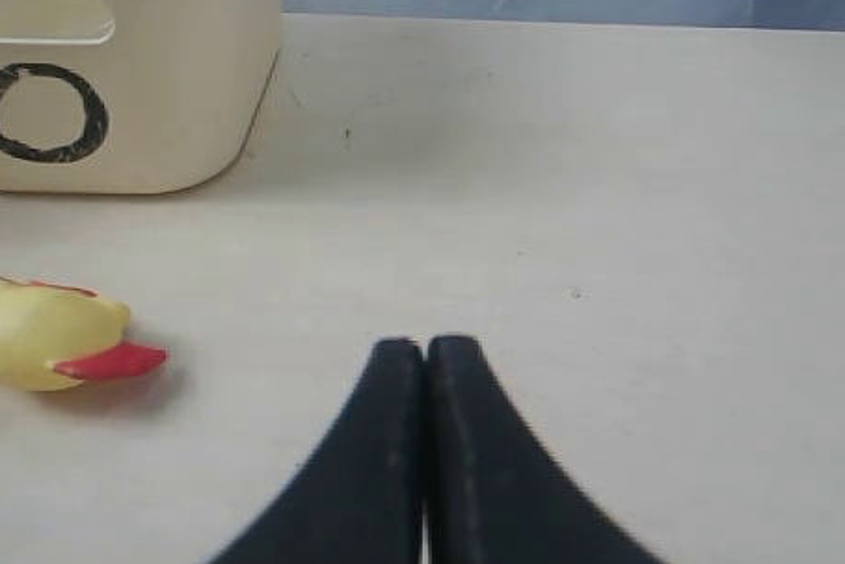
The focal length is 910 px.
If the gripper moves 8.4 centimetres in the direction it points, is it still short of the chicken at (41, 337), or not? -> Yes
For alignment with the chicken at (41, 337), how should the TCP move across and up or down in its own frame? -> You'd move 14.1 centimetres left and 11.3 centimetres down.
